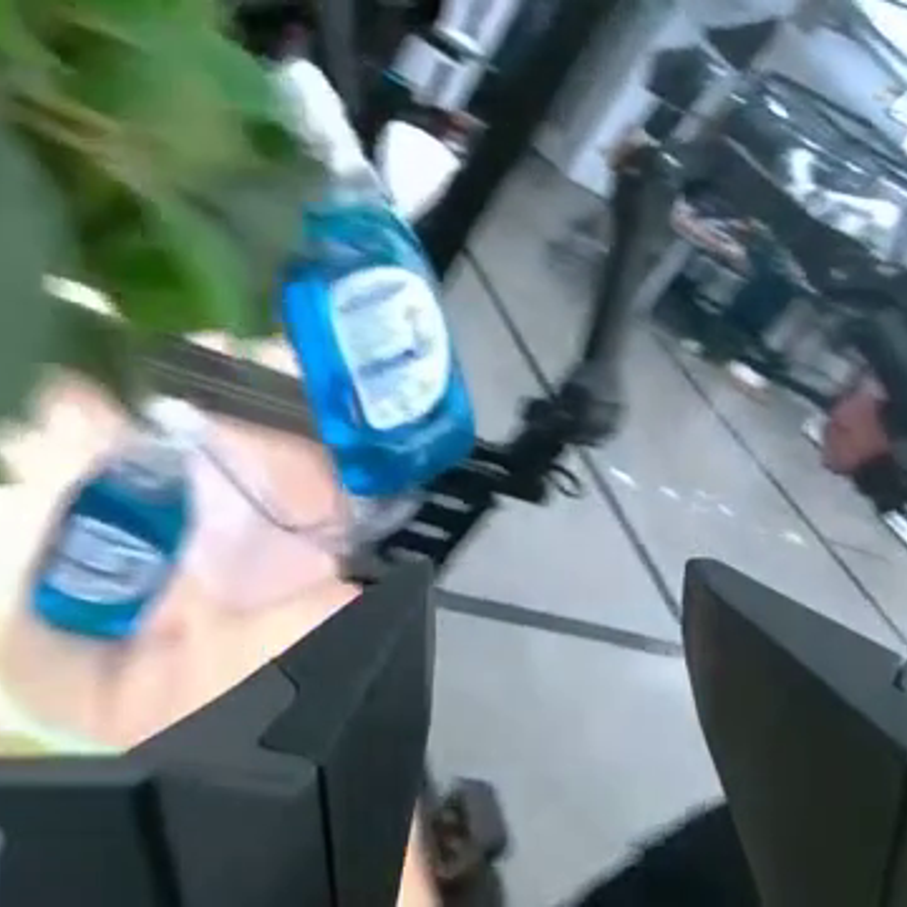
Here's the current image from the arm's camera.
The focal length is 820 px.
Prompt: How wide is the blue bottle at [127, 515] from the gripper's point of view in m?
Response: 0.066 m

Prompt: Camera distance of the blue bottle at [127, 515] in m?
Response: 0.459 m

